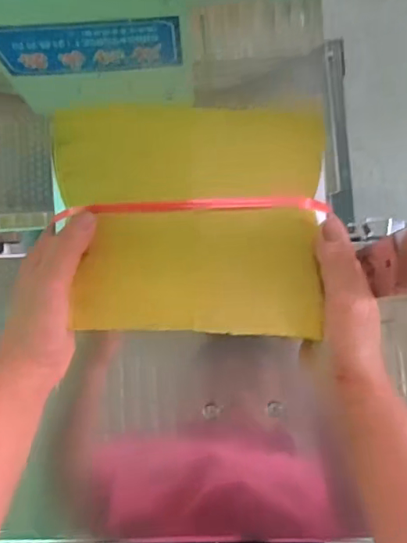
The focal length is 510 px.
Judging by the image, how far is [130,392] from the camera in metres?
0.753

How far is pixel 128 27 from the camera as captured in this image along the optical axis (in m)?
0.593

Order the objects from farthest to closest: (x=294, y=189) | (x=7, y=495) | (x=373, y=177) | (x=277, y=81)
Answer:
(x=373, y=177) → (x=277, y=81) → (x=294, y=189) → (x=7, y=495)

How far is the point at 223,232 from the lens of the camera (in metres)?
0.354

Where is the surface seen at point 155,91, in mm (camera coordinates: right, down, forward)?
(-68, -256, 709)

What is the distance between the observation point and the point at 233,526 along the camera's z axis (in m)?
0.578

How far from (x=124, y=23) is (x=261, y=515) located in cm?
58.2

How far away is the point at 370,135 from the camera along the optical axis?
1.198m

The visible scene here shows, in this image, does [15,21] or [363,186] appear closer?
[15,21]

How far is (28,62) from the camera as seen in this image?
0.639 metres

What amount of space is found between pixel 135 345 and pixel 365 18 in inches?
40.06

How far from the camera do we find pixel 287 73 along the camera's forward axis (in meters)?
0.524

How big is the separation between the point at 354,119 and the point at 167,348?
2.503 ft

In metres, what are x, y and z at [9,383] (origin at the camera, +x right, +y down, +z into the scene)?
(-0.125, 0.072, 0.327)

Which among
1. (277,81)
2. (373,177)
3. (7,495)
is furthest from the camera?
(373,177)

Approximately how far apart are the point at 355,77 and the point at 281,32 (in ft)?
2.584

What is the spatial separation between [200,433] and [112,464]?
141 mm

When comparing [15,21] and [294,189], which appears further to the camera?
[15,21]

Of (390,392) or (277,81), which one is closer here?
(390,392)

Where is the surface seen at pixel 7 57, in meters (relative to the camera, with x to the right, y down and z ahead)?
(-0.248, -0.271, 0.622)

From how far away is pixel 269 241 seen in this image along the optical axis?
352 mm

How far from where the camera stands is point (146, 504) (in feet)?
1.988

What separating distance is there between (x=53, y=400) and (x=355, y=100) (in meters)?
1.004
